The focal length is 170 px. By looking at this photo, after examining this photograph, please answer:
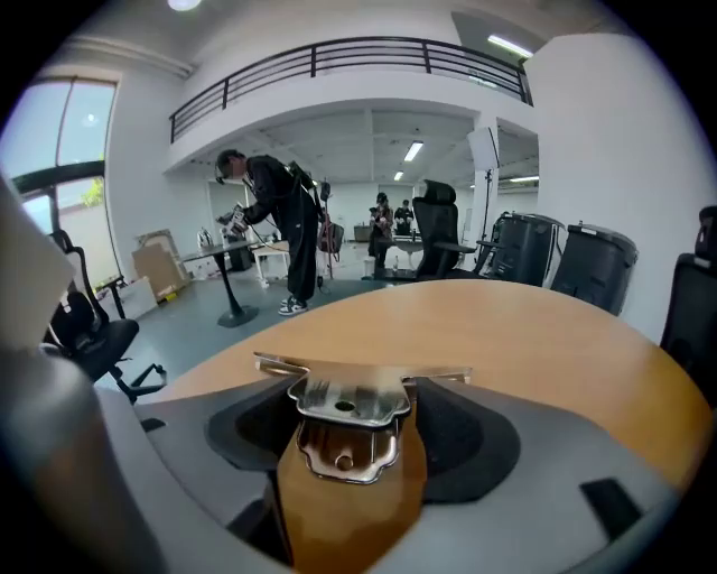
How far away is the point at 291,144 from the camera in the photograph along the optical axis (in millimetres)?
2787

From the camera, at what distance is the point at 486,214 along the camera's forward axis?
146.6cm

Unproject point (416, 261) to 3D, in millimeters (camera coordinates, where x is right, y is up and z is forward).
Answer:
(972, 470, 2713)

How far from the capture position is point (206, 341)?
128.8 cm

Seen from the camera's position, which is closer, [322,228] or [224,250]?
[224,250]

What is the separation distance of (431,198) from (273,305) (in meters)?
1.981

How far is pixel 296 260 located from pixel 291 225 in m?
0.301

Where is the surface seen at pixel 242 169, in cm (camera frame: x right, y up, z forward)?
(-92.6, 96.8, 103.7)

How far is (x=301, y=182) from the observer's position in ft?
3.981

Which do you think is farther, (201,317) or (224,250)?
(201,317)

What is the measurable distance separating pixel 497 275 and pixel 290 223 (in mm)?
2342

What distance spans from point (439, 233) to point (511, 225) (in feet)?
3.603

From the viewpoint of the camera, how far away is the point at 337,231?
8.263 feet

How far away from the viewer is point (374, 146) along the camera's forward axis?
320.8cm

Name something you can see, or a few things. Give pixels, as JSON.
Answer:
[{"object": "clip", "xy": [344, 406]}]

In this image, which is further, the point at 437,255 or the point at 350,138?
the point at 350,138

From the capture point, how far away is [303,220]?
1285 mm

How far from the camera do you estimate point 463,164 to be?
3.714 metres
